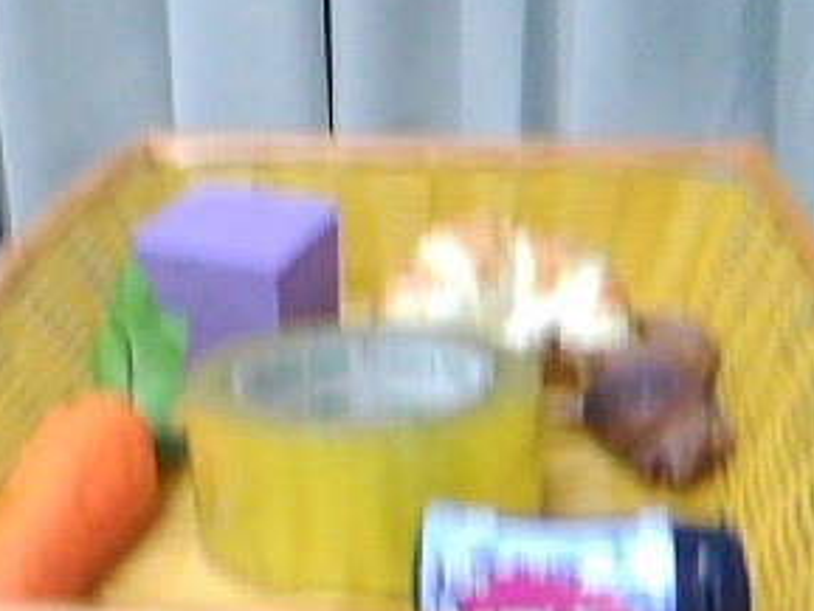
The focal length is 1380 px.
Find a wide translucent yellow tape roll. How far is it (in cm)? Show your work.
Pixel: (325, 429)
Endpoints: (193, 457), (540, 468)
Size in the image = sqrt((540 - 193)**2 + (468 - 457)**2) = 347 px
True size ~ 10.3 cm
Depth = focal length * true size / size in the image = 1380 * 10.3 / 347 = 41.0 cm
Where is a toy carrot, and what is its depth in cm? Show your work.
Pixel: (77, 505)
Endpoints: (38, 426), (158, 489)
Size in the image = sqrt((158 - 38)**2 + (489 - 426)**2) = 136 px
True size ~ 4.2 cm
Depth = focal length * true size / size in the image = 1380 * 4.2 / 136 = 42.6 cm
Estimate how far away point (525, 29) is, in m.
0.744
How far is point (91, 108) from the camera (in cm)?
77.6
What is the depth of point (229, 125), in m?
0.766
